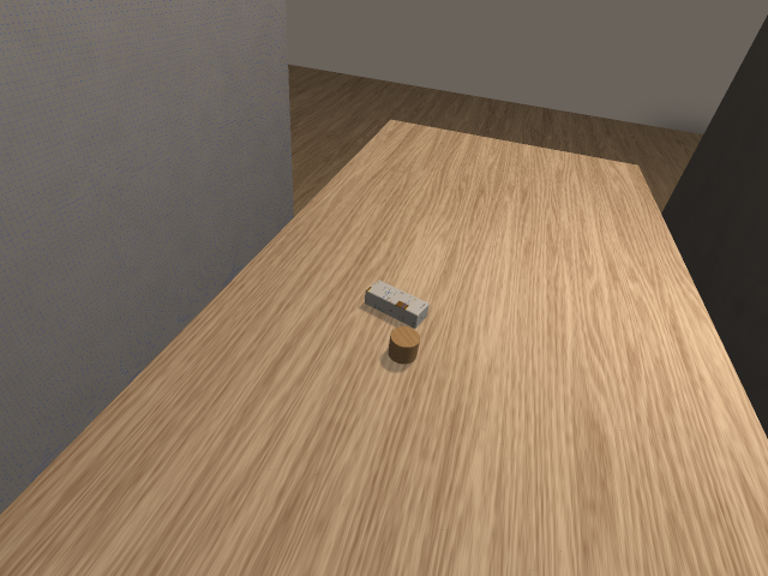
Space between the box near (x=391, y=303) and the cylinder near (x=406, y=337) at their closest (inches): 1.1
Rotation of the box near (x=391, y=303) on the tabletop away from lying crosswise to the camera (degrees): 33
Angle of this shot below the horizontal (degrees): 38
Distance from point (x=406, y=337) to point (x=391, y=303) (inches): 2.6
